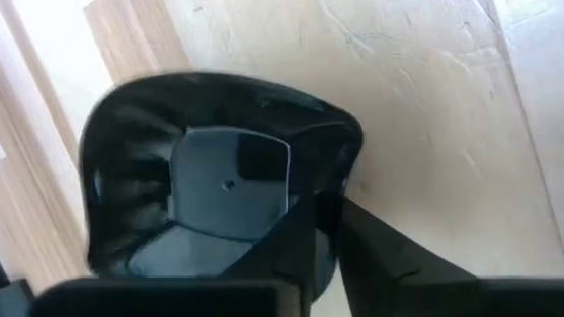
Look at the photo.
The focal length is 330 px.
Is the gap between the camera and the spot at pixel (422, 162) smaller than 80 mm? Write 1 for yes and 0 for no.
0
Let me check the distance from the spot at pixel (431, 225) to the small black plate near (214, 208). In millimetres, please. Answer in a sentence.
The distance is about 74 mm.
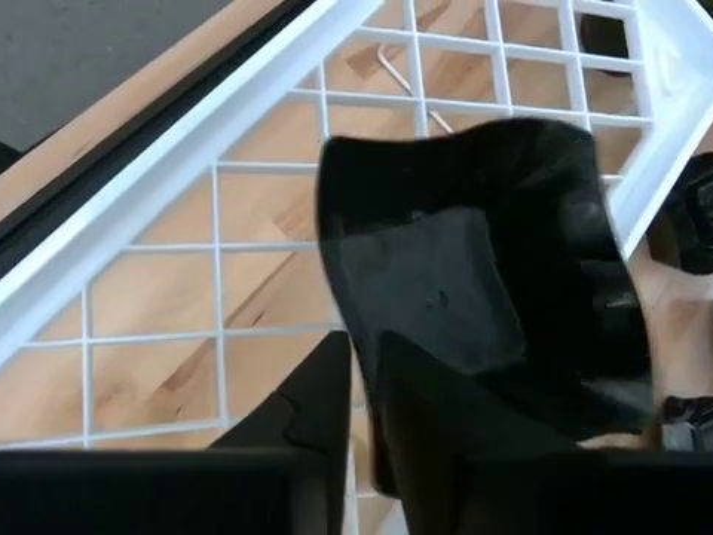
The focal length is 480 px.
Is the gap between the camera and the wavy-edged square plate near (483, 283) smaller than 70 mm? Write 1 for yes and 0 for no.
0
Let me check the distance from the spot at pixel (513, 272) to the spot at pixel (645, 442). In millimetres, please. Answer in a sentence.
The distance is about 321 mm.
